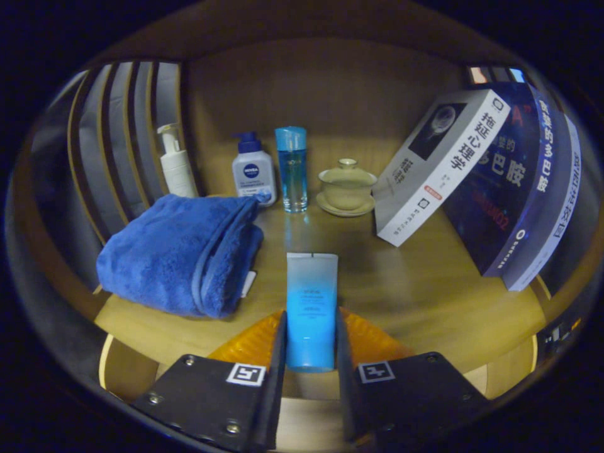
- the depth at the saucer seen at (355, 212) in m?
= 0.277
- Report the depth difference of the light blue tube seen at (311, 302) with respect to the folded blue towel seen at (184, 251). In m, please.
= -0.023
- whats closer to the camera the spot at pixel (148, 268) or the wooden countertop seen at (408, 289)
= spot at pixel (148, 268)
